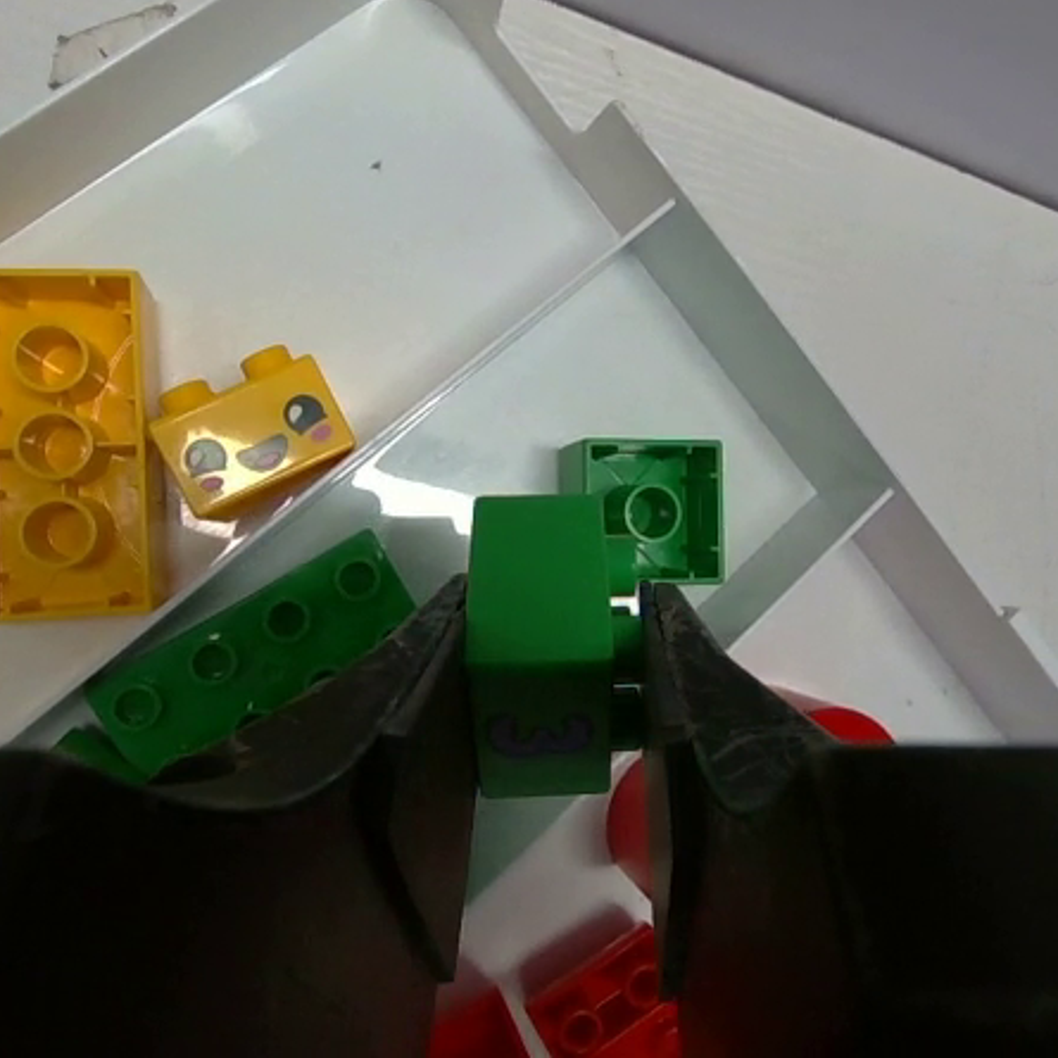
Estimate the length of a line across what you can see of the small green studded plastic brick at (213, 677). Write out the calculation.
Real span ≈ 6.3 cm
Endpoints: (109, 735), (397, 577)
Span in pixels = √((397 − 109)² + (735 − 577)²) = 328 px
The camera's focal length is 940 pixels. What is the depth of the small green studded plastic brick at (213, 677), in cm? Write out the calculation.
Distance from the camera = focal length × real span / span in pixels = 940 × 6.3 / 328 = 18.1 cm
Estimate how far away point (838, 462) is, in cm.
21.9
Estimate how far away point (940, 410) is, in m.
0.26
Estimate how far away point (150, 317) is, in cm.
18.3
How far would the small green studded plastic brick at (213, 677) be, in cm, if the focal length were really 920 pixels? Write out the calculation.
Distance from the camera = focal length × real span / span in pixels = 920 × 6.3 / 328 = 17.7 cm
